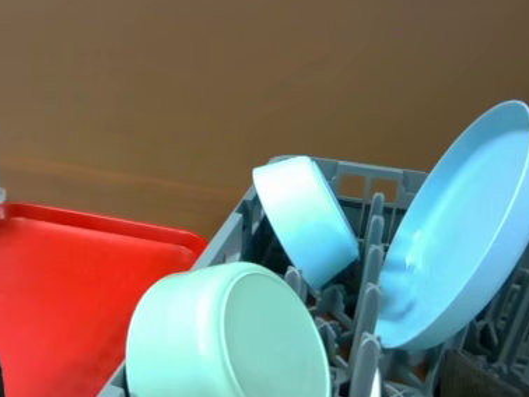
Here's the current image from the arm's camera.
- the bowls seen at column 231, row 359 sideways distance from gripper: Right: 0.5 centimetres
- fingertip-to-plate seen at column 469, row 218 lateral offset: Right: 18.8 centimetres
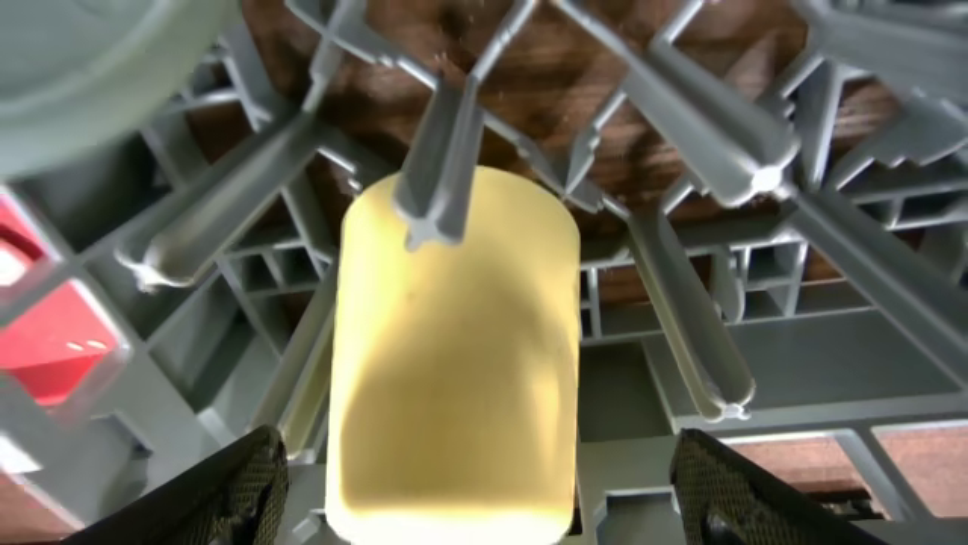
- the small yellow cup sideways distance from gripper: Left: 0.6 centimetres
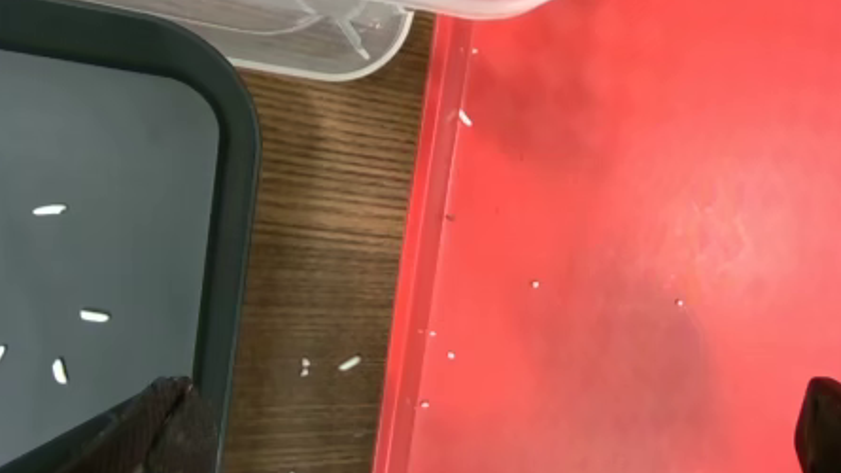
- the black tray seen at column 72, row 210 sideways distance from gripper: Left: 11.0 centimetres
